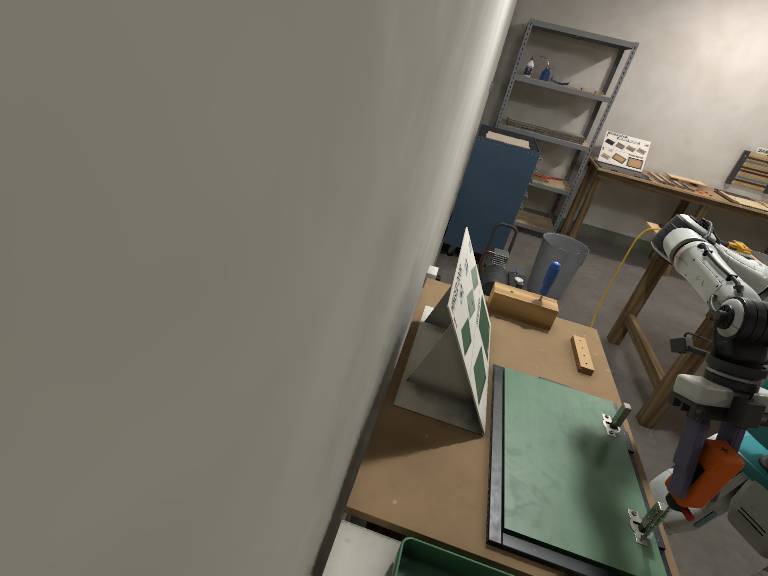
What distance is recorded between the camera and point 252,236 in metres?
0.116

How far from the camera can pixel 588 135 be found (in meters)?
4.326

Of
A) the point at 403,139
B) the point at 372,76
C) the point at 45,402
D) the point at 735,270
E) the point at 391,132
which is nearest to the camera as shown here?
the point at 45,402

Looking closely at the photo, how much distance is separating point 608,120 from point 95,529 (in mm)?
4999

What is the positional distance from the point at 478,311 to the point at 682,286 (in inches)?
157.45

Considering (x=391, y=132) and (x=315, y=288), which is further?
(x=391, y=132)

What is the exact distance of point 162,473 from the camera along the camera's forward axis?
107 millimetres

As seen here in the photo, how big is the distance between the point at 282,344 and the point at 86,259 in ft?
0.363

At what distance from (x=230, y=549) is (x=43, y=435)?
0.500 feet

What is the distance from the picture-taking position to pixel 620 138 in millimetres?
4177

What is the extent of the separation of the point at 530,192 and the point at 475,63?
4183mm

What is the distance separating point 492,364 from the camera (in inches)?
42.79

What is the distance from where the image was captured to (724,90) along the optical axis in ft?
12.810

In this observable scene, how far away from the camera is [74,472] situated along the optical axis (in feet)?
0.249

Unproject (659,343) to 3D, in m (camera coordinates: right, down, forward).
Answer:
(1.947, 0.392, 3.068)

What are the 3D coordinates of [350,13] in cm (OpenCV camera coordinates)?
(-1.1, -8.6, 13.6)

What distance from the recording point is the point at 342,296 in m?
0.259

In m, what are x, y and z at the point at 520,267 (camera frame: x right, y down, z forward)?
(1.163, -0.175, 3.700)

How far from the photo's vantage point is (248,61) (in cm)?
9.0

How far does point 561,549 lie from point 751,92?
487.0 centimetres

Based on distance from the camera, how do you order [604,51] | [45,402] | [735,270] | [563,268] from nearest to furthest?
[45,402]
[735,270]
[563,268]
[604,51]

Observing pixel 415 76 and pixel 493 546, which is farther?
pixel 493 546

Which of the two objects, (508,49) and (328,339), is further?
(508,49)
